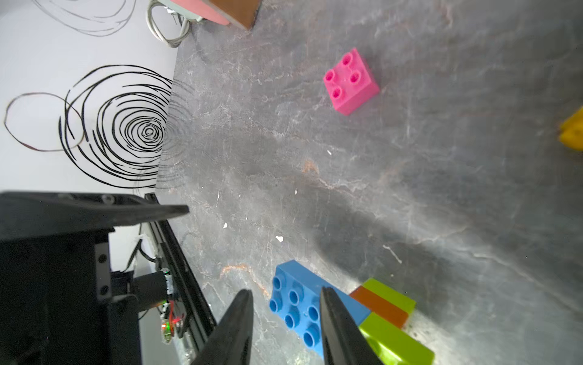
Input: Would a move to the left bring the gripper in line with the lime-green plastic brick at pixel x=391, y=295? (Y/N)
Output: N
Input: Quick one: lateral offset from the jaws to the small pink studded plastic brick at pixel x=349, y=81? Roughly is fine.
Output: right: 46 mm
Input: how far up or down should you move the gripper, in its own frame, to line up on the small pink studded plastic brick at pixel x=349, y=81? Roughly is fine.
Output: up: 82 mm
